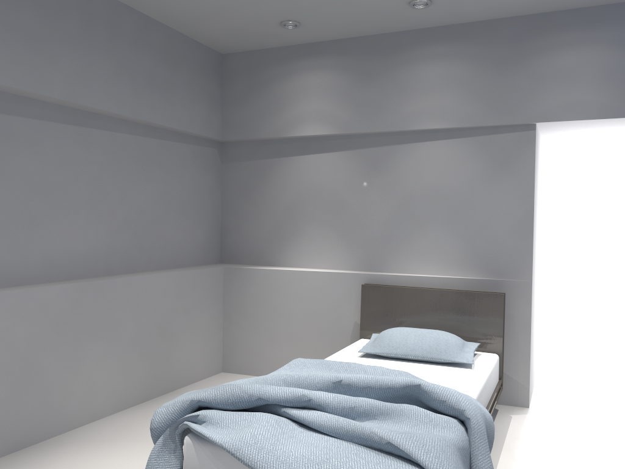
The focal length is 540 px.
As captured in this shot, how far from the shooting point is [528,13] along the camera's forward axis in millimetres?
3725

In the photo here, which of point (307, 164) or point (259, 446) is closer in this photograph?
point (259, 446)

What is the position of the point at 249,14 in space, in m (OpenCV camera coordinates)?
(-0.45, -1.55, 3.82)

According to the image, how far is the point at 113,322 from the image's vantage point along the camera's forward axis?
3.58 metres

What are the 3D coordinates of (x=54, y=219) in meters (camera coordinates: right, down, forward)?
(-1.59, -0.09, 3.34)

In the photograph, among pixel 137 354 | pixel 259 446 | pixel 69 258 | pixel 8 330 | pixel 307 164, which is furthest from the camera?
pixel 307 164

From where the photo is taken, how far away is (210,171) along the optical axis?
476cm

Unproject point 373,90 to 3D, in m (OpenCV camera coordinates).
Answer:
(0.47, -1.12, 4.21)

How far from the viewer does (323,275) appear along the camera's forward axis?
4299 mm

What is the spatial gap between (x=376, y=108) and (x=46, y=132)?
7.65 feet

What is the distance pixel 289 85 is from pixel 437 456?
11.0 feet

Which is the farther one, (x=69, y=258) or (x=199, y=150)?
(x=199, y=150)

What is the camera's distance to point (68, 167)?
3418 mm

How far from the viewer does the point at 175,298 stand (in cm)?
409

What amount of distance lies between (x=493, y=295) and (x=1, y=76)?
325 cm

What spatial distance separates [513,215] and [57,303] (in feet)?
10.0

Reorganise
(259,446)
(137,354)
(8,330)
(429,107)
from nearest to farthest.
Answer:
(259,446) → (8,330) → (137,354) → (429,107)

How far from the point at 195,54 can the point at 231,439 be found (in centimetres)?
330

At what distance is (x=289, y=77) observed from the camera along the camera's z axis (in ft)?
14.7

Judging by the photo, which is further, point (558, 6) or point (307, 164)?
point (307, 164)

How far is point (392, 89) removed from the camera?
4.14 metres

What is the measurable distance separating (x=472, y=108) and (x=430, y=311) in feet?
4.91

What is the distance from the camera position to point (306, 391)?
2.30 m
